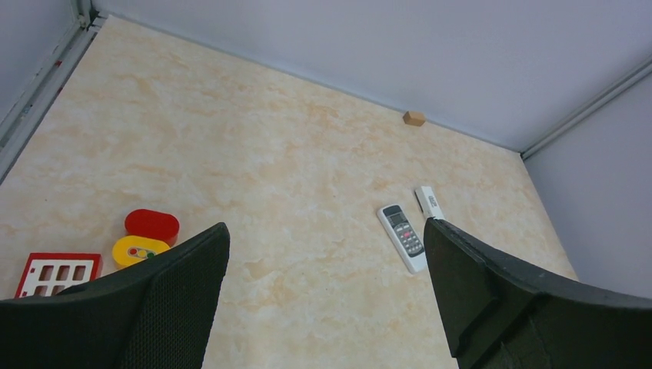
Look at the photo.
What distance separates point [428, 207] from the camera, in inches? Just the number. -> 26.6
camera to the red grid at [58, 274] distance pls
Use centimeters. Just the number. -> 35.0
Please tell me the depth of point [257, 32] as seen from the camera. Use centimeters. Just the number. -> 69.6
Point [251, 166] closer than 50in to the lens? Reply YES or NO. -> YES
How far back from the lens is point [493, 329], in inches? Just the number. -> 3.6
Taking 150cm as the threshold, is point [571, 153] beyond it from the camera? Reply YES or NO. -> NO
